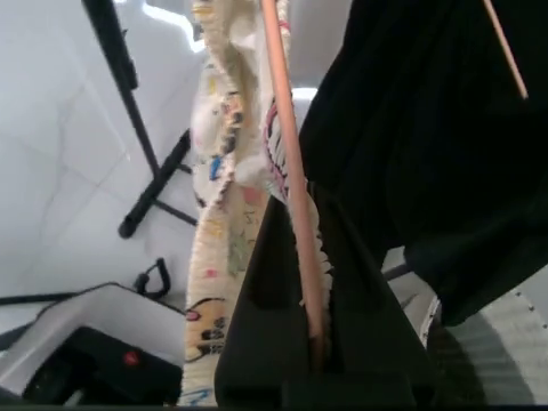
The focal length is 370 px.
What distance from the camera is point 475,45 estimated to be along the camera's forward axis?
32.5 centimetres

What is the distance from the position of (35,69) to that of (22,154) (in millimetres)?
318

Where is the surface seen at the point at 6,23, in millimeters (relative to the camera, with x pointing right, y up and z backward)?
(-933, 635, -1262)

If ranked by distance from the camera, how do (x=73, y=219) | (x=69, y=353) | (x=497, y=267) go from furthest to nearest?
(x=73, y=219) → (x=69, y=353) → (x=497, y=267)

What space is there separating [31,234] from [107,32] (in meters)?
0.721

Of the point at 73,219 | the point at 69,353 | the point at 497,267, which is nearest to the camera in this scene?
the point at 497,267

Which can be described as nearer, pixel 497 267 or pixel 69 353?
pixel 497 267

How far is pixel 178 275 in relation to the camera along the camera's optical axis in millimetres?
1097

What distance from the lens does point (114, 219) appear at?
1117mm

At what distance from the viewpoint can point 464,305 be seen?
0.422 m

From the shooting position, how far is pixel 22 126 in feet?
3.837

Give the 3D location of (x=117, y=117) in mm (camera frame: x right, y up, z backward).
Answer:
(-523, 296, -1222)

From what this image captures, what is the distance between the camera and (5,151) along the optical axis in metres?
1.135

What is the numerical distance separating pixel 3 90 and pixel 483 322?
1.567 metres

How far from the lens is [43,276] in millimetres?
1024

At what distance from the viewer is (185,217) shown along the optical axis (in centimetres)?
115.7

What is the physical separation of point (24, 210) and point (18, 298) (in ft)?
0.850

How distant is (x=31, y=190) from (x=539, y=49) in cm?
125.4

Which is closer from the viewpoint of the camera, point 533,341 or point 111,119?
point 533,341

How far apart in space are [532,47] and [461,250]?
20.0cm

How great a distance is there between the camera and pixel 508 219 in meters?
0.331

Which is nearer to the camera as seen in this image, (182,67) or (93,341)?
(93,341)

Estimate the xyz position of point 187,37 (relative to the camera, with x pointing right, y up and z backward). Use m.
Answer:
(-0.311, 0.610, -1.326)
